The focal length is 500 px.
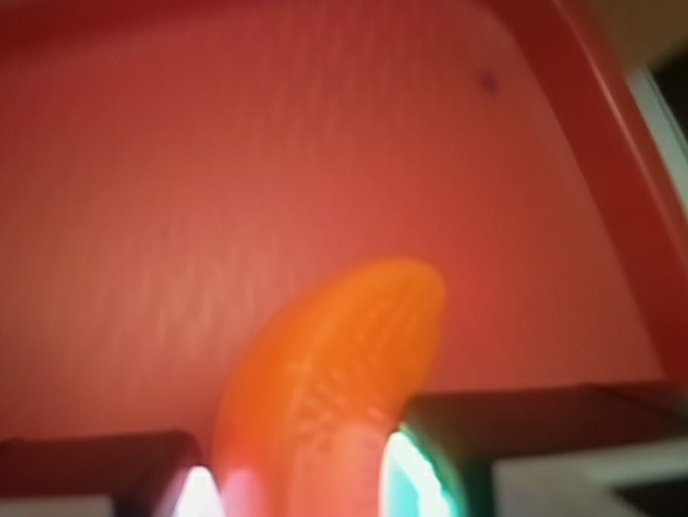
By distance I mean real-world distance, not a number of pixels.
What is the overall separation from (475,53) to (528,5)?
0.068 feet

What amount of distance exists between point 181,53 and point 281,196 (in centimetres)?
5.0

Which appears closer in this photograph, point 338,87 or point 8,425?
point 8,425

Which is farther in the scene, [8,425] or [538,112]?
[538,112]

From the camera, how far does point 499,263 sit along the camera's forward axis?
0.156 meters

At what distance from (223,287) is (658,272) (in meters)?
0.131

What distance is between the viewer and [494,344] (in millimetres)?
150

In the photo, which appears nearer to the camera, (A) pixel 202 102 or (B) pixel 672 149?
(A) pixel 202 102

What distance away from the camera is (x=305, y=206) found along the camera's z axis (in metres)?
0.142

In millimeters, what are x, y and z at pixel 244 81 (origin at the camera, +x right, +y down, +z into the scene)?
(-28, -51, 145)

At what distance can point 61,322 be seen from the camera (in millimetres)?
119

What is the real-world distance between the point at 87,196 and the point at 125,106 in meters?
0.027

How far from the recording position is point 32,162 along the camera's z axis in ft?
0.408

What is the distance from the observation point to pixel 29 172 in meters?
0.124

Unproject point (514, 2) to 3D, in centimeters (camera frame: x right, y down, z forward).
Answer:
(5.3, -8.0, 16.0)

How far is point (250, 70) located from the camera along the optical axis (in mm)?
145

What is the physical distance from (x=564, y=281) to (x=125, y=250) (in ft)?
0.431

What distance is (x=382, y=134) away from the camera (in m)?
0.153

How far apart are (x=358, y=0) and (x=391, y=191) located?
2.41 inches

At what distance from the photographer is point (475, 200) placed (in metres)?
0.157

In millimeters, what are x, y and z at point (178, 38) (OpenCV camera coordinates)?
(-47, -63, 141)
